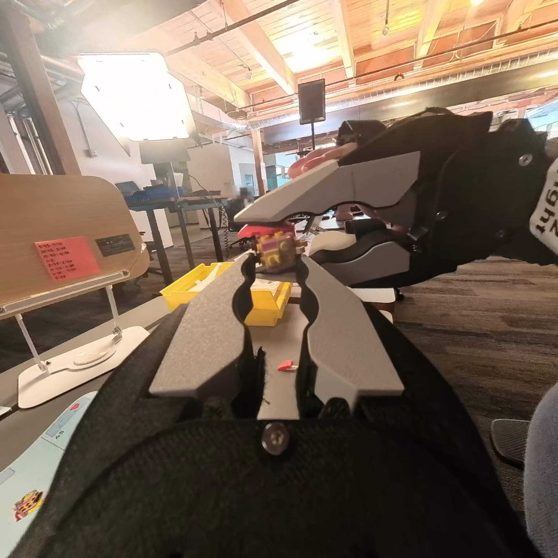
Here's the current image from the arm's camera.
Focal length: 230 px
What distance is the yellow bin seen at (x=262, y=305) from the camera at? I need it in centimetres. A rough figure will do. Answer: 53 cm
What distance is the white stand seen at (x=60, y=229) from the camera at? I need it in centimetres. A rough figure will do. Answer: 45 cm
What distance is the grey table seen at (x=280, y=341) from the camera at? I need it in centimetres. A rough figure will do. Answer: 50 cm
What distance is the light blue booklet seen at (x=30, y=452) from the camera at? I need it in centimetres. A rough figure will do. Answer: 30 cm
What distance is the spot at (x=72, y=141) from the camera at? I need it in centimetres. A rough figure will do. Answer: 398 cm
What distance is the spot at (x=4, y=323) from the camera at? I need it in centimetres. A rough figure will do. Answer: 250 cm
